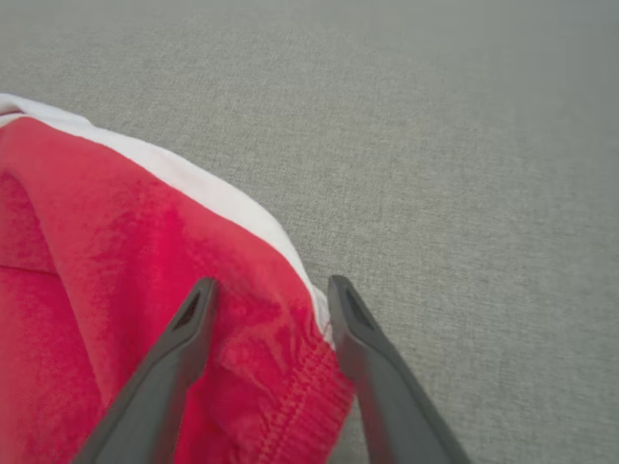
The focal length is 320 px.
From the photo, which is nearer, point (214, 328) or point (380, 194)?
point (214, 328)

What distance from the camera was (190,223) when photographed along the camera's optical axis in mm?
106

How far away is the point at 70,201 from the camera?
0.099 m

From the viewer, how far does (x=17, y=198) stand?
4.06 inches

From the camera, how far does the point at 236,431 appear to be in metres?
0.080

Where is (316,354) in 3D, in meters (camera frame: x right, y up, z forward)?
(0.002, -0.034, 0.088)

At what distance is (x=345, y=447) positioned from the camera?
0.340 ft

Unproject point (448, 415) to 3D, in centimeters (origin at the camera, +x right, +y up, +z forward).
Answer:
(4.8, -6.4, 11.1)

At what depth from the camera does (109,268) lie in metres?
0.098

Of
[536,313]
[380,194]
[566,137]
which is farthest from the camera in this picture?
[566,137]

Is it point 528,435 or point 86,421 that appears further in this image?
point 528,435

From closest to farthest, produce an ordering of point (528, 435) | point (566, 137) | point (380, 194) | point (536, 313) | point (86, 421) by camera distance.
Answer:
point (86, 421)
point (528, 435)
point (536, 313)
point (380, 194)
point (566, 137)

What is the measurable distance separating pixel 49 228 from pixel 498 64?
0.249m

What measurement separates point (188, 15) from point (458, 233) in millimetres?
261

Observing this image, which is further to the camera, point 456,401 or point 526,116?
point 526,116

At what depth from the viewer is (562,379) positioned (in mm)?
118

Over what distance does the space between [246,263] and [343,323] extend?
0.112 feet

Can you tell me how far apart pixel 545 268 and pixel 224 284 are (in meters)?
0.129

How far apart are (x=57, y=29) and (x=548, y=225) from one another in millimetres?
378

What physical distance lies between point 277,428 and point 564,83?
0.239 meters

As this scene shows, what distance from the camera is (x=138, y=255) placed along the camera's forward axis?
4.11 inches

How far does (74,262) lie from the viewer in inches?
3.74

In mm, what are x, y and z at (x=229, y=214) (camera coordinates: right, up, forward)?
(-28, 6, 110)
